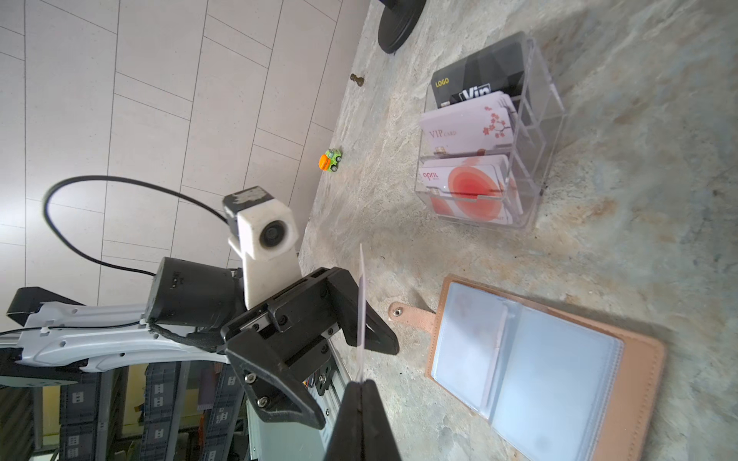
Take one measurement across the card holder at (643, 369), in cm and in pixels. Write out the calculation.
True size ≈ 10.6 cm
Edges: (507, 440), (549, 307)
Size in the image = sqrt((549 - 507)^2 + (440 - 307)^2) = 139 px
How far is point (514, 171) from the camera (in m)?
0.20
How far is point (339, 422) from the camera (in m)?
0.07
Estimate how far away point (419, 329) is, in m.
0.31
